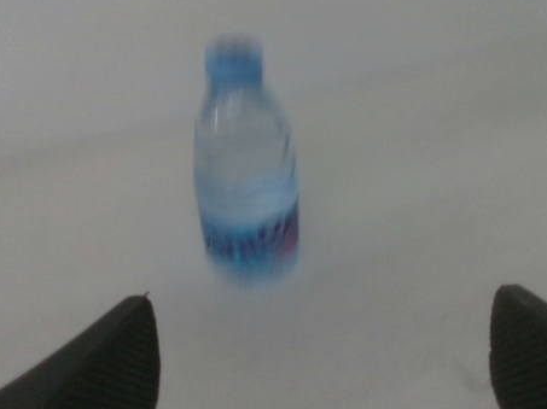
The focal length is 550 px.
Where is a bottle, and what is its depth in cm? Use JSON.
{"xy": [246, 187], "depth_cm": 32.2}
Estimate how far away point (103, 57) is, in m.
0.481
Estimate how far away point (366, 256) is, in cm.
42.1
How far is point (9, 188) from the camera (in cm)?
49.5
